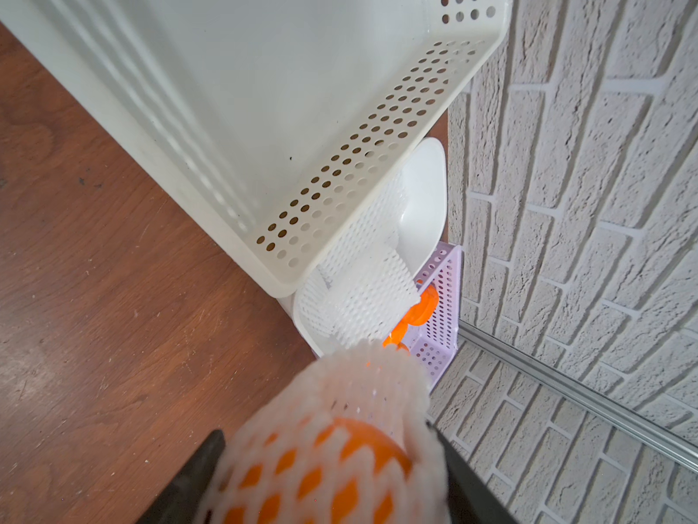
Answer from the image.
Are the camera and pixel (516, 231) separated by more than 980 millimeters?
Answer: nope
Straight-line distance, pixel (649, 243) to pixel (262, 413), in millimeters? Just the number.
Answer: 534
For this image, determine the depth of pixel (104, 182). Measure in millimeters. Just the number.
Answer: 176
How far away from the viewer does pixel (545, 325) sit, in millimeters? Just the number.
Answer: 634
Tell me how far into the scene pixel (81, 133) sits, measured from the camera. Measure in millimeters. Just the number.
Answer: 161
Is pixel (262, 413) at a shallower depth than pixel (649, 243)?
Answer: yep
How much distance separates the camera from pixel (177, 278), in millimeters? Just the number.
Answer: 232
